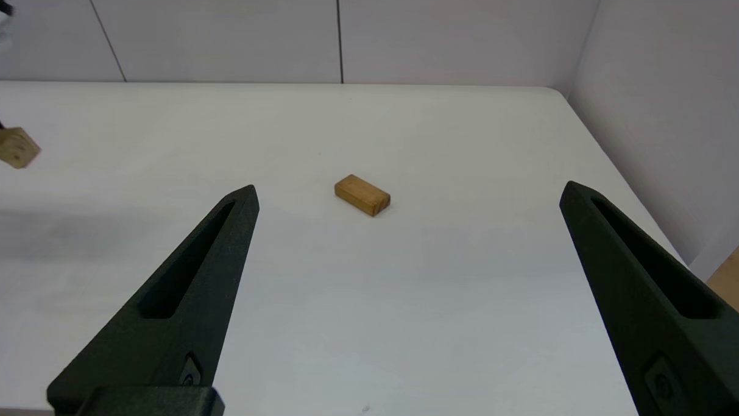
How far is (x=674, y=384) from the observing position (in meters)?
0.073

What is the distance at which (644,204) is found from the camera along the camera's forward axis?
1.495 feet

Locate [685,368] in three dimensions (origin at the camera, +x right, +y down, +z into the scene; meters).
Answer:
(0.058, 0.029, 0.071)

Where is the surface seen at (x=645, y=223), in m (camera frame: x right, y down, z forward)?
(0.286, 0.016, 0.402)

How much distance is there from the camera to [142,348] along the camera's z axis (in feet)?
0.228

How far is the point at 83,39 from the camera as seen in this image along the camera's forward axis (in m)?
0.640

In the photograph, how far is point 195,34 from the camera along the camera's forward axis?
2.045 ft

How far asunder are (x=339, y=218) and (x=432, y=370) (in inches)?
7.28

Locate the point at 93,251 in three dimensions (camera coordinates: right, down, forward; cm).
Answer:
(-26.7, 4.2, 38.0)

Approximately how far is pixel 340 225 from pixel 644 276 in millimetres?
334

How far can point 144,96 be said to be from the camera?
0.665 meters

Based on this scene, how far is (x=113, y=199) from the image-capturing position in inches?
17.48

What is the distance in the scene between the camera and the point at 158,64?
66.0 centimetres

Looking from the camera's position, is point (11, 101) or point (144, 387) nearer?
point (144, 387)

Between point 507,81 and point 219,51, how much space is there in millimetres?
473

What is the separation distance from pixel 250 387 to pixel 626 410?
0.255m

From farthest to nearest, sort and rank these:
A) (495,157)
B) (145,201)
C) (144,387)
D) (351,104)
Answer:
(351,104)
(495,157)
(145,201)
(144,387)

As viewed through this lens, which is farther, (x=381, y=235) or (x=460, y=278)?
(x=381, y=235)

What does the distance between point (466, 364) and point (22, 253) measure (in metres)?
0.422

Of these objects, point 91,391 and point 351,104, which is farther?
point 351,104

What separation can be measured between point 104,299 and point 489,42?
597 millimetres

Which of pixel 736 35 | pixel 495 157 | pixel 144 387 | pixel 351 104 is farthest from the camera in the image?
pixel 351 104

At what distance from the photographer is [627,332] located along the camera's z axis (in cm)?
8.8
